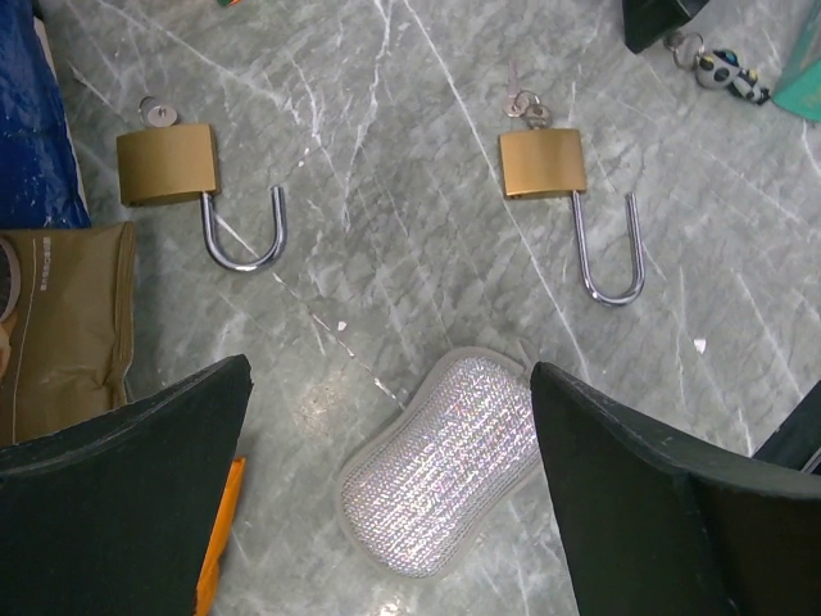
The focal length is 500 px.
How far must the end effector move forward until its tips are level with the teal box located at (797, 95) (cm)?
26.0 cm
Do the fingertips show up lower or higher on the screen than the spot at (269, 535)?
Higher
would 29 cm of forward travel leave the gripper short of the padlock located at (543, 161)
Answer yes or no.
No
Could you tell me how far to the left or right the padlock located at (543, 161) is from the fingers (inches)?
Right 3.7 in
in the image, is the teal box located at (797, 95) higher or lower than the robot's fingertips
Higher
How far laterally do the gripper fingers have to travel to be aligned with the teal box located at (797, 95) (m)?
Right 0.274 m
